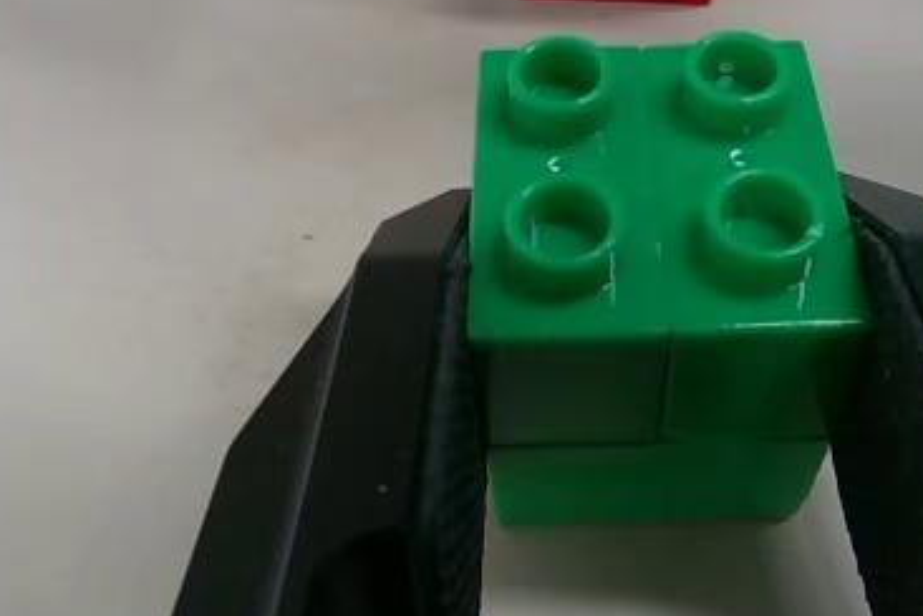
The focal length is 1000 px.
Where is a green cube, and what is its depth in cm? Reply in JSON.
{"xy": [568, 299], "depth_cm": 8.0}
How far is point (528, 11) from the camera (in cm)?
15.5
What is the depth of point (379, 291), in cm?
7.7
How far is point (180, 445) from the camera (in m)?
0.106
